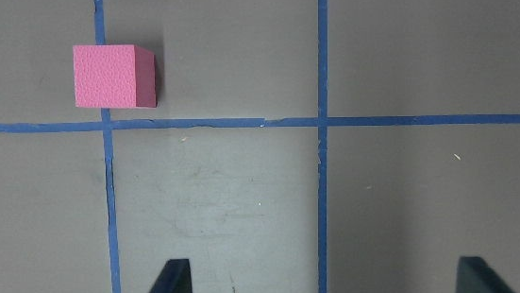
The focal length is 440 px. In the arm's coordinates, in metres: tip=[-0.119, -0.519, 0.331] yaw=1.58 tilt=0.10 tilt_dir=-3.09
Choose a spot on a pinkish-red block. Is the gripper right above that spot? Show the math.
Pinkish-red block: at (112, 75)
Where the gripper would land: (310, 162)
Gap right in the image ≈ -0.191 m
Gap up in the image ≈ 0.095 m
Image right, in the arm's axes = (cos(yaw), sin(yaw)) = (cos(1.58), sin(1.58)) = (-0.009, 1.000)
Image up, in the arm's axes = (-sin(yaw), cos(yaw)) = (-1.000, -0.009)
Move = gap right × image right + gap up × image up = -0.191 × (-0.009, 1.000) + 0.095 × (-1.000, -0.009) = (-0.093, -0.192) m
New position = tip + move = (-0.119, -0.519) + (-0.093, -0.192) = (-0.212, -0.711) m
Distance to move = √((-0.093)² + (-0.192)²) = 0.213 m
Lined up (within 0.02 m)? 0.213 ≥ 0.02, so no
